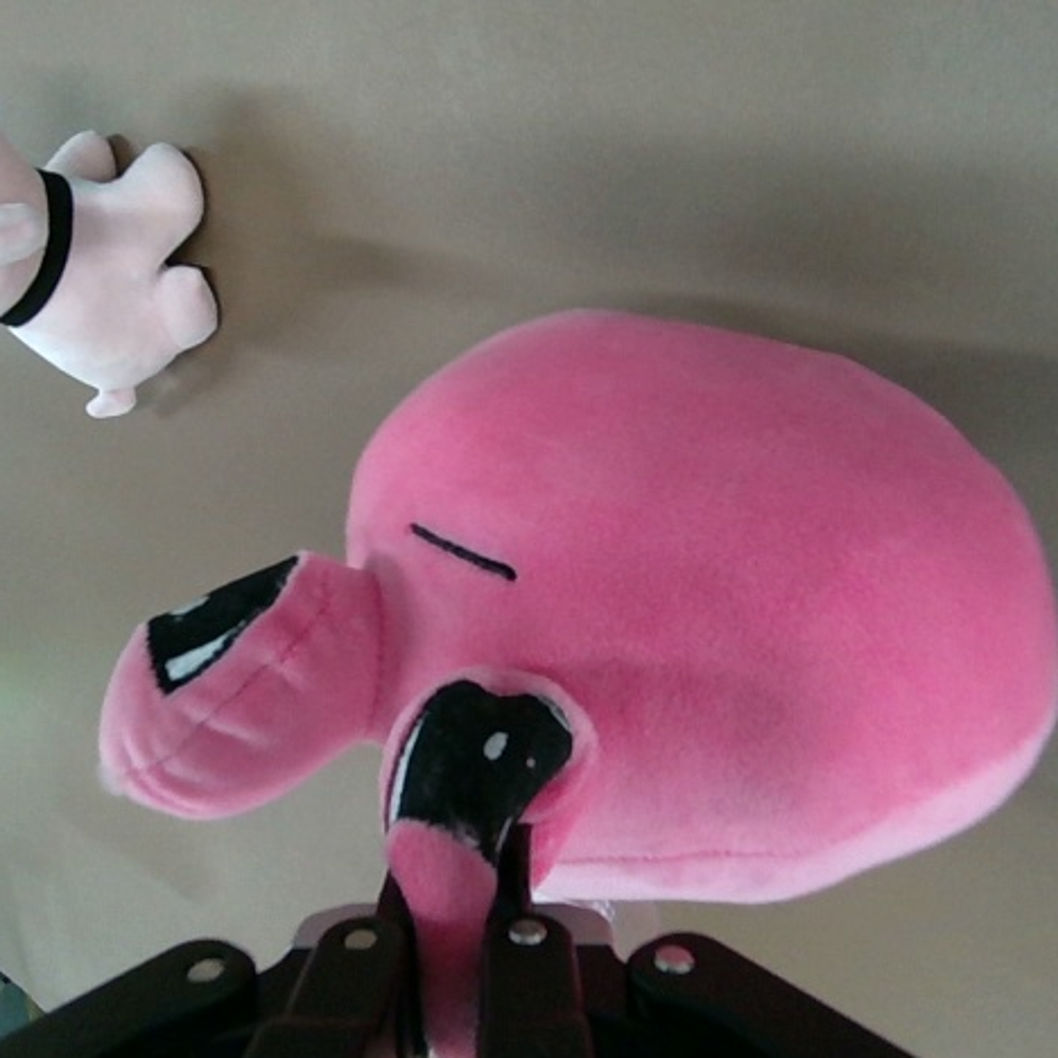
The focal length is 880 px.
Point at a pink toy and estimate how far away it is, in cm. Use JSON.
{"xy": [681, 600], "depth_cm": 16.8}
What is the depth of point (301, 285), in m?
0.418
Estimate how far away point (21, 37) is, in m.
0.456
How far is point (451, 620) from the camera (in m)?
0.171
